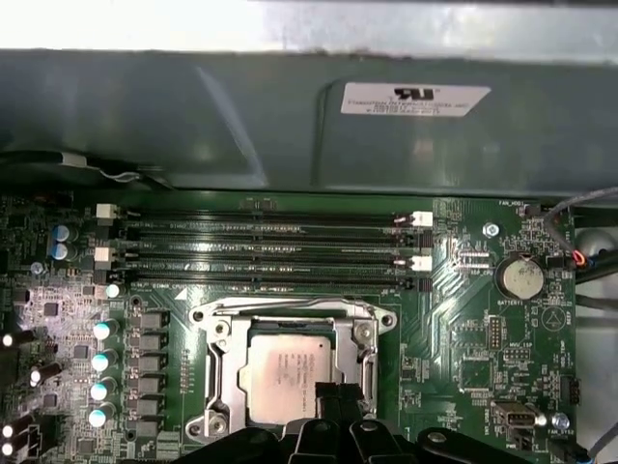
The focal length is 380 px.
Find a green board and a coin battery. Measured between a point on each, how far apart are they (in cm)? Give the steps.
Green board: pixel (463, 338), depth ≈ 19.1 cm
Coin battery: pixel (520, 278), depth ≈ 18.6 cm
Offset in the image plane ≈ 4.0 cm
Depth offset = 19.1 − 18.6 = 0.5 cm
Distance = √(offset in the image plane² + depth offset²) = √(4.0² + 0.5²) = 4.0 cm
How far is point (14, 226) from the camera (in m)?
0.193
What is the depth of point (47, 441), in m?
0.182
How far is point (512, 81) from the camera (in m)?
0.074
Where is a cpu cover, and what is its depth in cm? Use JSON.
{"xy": [231, 380], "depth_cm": 18.3}
